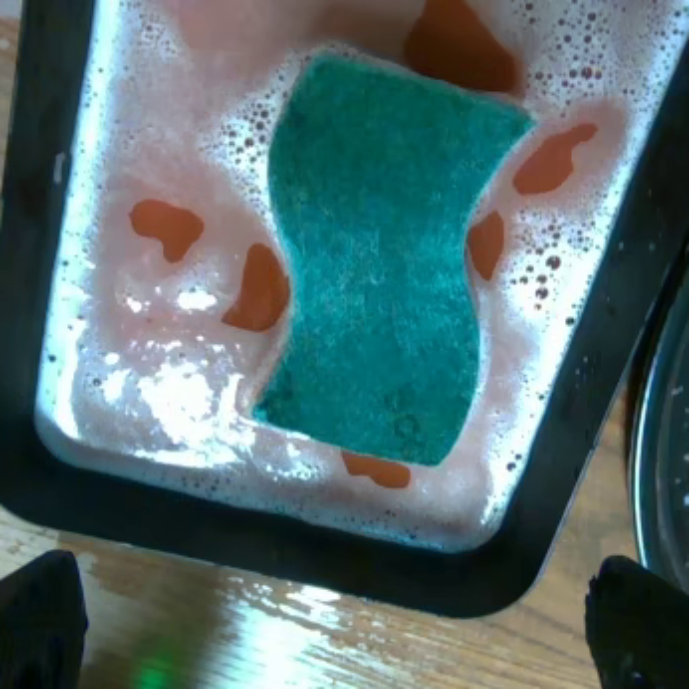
Input: Along the direction of approach, how far does the small rectangular tray at (x=445, y=584) lie ahead of the tips, in centimeters?
Output: About 10.5cm.
Input: Along the direction of approach, how far does the green sponge at (x=393, y=146) lie ahead of the tips, in centimeters?
Output: About 11.8cm.
Input: Shift needed to aim at the green sponge at (x=393, y=146), excluding any forward motion, in centimeters?
Output: Right by 1.6cm, up by 4.6cm.
Input: Does the end effector need a leftward or rightward shift to align with the small rectangular tray at (x=445, y=584)?
Output: Right.
